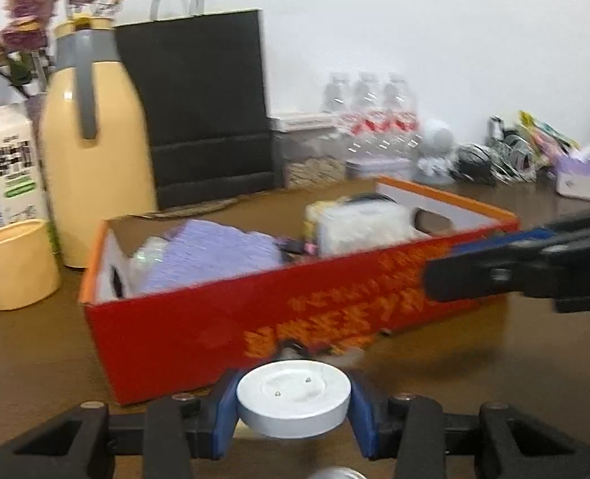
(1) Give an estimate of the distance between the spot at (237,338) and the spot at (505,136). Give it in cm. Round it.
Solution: Approximately 87 cm.
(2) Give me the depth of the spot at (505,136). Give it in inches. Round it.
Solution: 34 in from the camera.
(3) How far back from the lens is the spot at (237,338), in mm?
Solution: 244 mm or so.
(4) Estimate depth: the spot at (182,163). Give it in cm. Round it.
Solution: 62 cm.
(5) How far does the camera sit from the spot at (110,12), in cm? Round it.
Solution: Roughly 44 cm from the viewpoint.
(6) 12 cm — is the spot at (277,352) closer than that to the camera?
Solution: no
